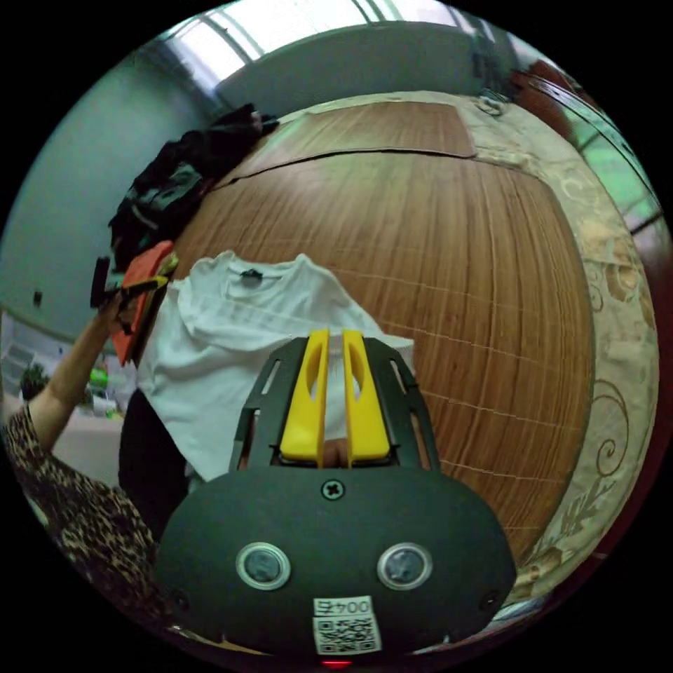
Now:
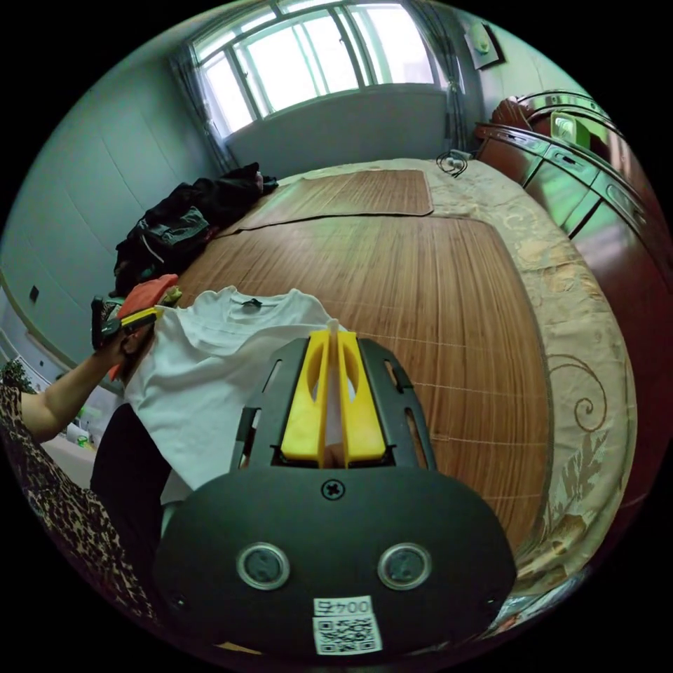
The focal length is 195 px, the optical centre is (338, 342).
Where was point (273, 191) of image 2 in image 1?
[273, 130]
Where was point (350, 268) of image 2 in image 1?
[375, 223]
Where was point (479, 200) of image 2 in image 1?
[529, 151]
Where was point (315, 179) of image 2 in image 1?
[322, 112]
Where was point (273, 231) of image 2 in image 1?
[274, 175]
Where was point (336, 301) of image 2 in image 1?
[358, 270]
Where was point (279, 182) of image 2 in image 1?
[280, 120]
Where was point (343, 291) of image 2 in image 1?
[368, 256]
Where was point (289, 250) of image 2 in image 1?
[296, 197]
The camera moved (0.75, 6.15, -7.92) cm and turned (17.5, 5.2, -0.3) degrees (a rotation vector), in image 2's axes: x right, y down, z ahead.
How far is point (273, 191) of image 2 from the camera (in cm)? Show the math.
In image 1: (273, 130)
Lens distortion: too large to triangulate
Estimated depth ≈ 98.2 cm
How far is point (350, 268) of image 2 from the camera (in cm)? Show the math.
In image 1: (375, 223)
Lens distortion: too large to triangulate
Estimated depth ≈ 40.6 cm
